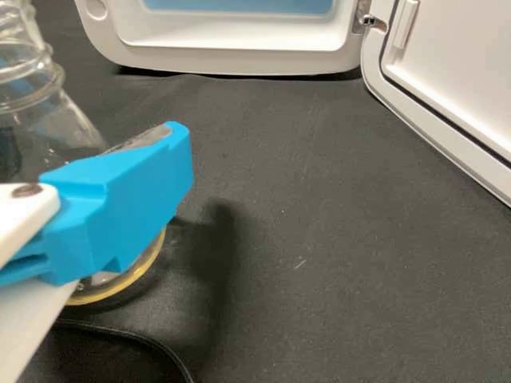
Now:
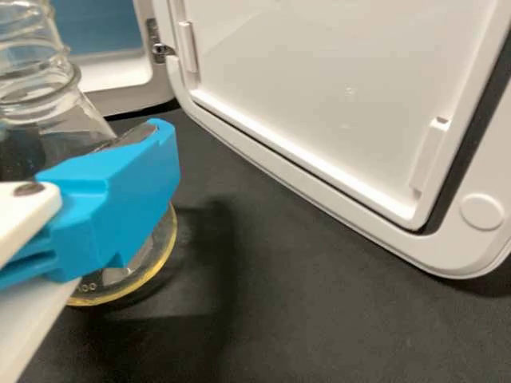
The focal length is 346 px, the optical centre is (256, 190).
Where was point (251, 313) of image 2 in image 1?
[454, 289]
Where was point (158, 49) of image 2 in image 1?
[365, 20]
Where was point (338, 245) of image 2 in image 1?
out of view
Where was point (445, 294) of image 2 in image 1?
out of view
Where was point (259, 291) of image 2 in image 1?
[459, 271]
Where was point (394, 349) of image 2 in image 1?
out of view
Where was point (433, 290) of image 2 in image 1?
out of view
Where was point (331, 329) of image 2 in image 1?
out of view
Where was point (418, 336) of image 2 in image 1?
out of view
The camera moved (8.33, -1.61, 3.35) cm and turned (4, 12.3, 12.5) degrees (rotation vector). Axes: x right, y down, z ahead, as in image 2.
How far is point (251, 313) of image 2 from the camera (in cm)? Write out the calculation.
In image 1: (454, 289)
Lens distortion: small
Corrected for the turn = (454, 289) rotated by (-4, -12.3, -12.5) degrees = (385, 270)
Disparity in x = 385 - 251 = 134 px
Pixels from centre = 385 - 256 = 129 px
Depth = (focal length * move right - pixels from centre * move ahead) / disparity = (346 * 8.33 - 129 * 3.35) / 134 = (2882.18 - 432.15) / 134 = 2450.03 / 134 = 18.3 cm
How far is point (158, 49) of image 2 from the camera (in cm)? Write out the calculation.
In image 1: (365, 20)
Lens distortion: small
Corrected for the turn = (365, 20) rotated by (-4, -12.3, -12.5) degrees = (252, 43)
Disparity in x = 252 - 158 = 94 px
Pixels from centre = 252 - 256 = -4 px
Depth = (focal length * move right - pixels from centre * move ahead) / disparity = (346 * 8.33 - (-4) * 3.35) / 94 = (2882.18 - (-13.4)) / 94 = 2895.58 / 94 = 30.8 cm
